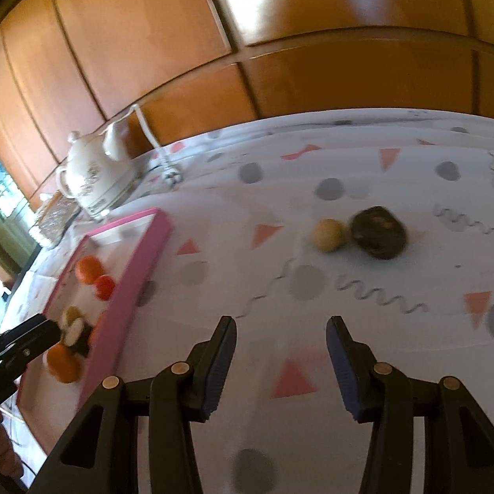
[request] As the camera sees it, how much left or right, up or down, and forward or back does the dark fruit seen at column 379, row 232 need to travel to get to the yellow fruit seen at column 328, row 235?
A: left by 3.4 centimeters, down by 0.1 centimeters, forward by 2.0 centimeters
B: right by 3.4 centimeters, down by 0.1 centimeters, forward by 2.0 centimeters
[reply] A: left by 3.4 centimeters, down by 0.1 centimeters, forward by 2.0 centimeters
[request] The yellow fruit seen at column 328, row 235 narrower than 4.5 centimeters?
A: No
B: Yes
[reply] B: Yes
